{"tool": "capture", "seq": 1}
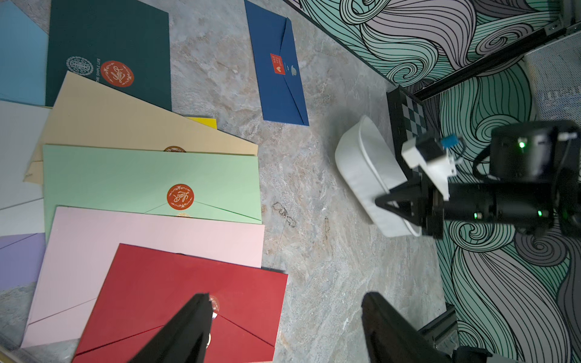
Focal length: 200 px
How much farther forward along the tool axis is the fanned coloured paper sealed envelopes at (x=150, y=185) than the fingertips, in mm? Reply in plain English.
151 millimetres or so.
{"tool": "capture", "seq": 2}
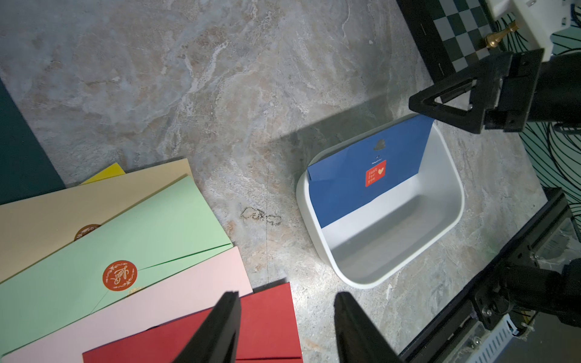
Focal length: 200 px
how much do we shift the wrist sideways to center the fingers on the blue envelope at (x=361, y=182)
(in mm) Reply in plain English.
102 millimetres to the right, more or less.
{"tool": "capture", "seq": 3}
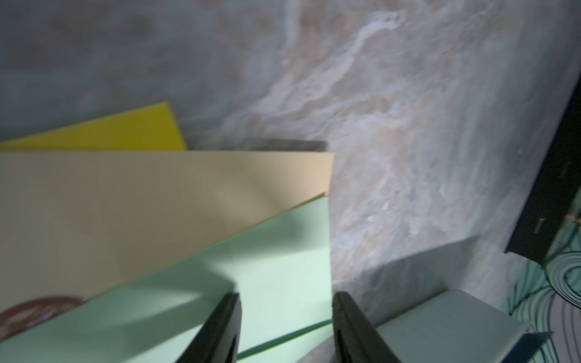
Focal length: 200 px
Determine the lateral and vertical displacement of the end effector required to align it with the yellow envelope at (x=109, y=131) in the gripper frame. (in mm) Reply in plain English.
Translate 55 millimetres to the left and 73 millimetres up.
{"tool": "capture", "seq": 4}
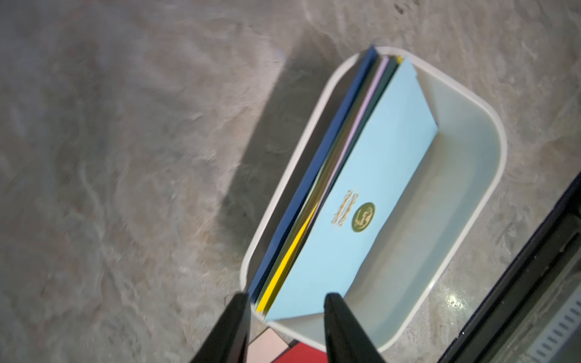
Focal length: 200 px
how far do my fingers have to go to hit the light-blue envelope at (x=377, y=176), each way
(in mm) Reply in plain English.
Move 80 millimetres to the right, 13 millimetres up and 102 millimetres forward.
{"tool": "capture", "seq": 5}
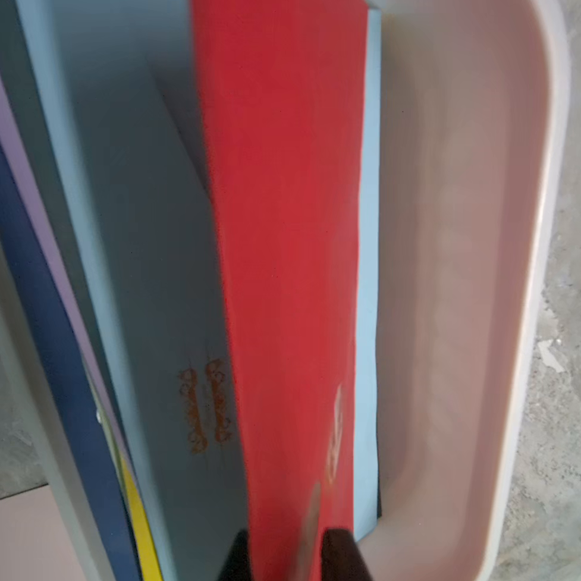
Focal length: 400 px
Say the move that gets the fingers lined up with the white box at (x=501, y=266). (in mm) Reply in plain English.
Move 65 millimetres to the right and 45 millimetres up to align with the white box at (x=501, y=266).
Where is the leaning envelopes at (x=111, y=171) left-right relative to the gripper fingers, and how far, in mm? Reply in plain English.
Probably 45 millimetres to the left.
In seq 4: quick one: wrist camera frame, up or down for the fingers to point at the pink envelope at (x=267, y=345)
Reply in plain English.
It's down.
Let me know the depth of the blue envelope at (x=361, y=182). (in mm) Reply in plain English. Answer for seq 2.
Roughly 275 millimetres from the viewpoint.
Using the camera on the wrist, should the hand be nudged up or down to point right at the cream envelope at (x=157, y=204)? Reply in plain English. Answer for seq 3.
Shift up.
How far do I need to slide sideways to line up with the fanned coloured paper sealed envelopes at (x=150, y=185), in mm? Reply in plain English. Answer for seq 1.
Best guess: 161 millimetres to the left.
